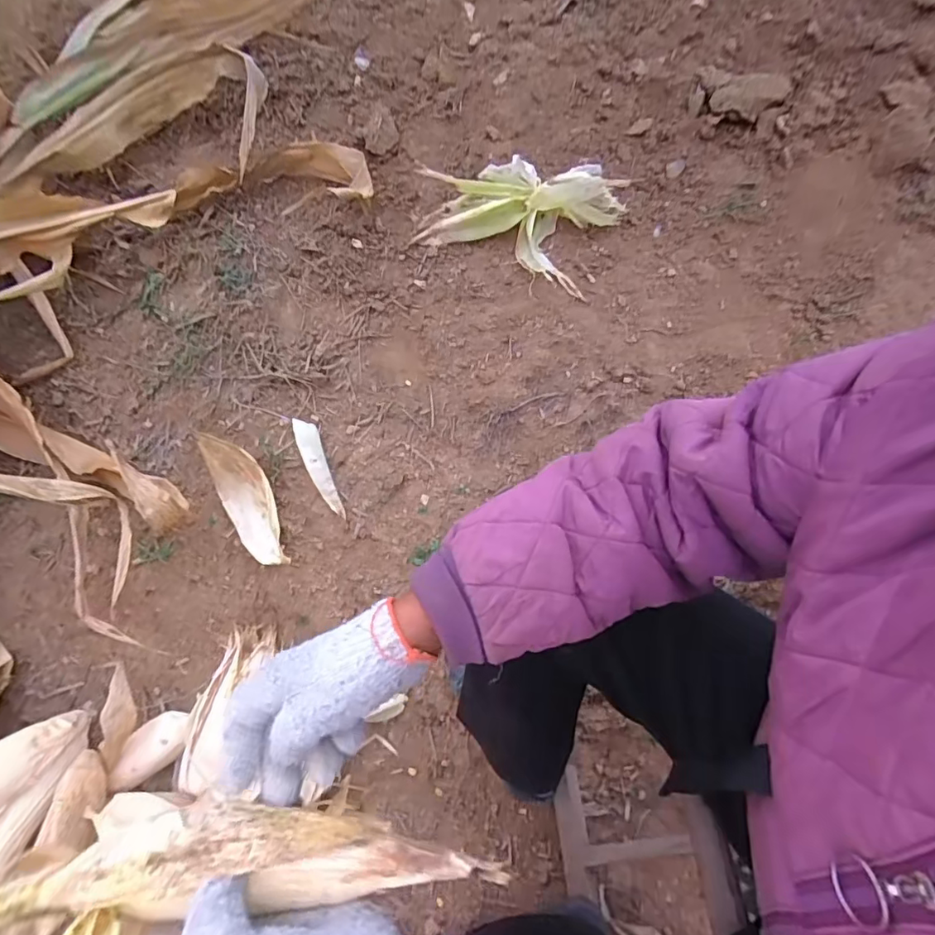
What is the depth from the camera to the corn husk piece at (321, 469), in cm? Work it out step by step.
Opposite edges: (303, 421), (335, 513)
Actual span parallel to the image plane ≈ 14.2 cm
Span in the image = √((335 − 303)² + (513 − 421)²) = 97 px
Focal length ≈ 520 px
Depth = focal length × actual span ÷ span in the image = 520 × 14.2 ÷ 97 = 76.1 cm
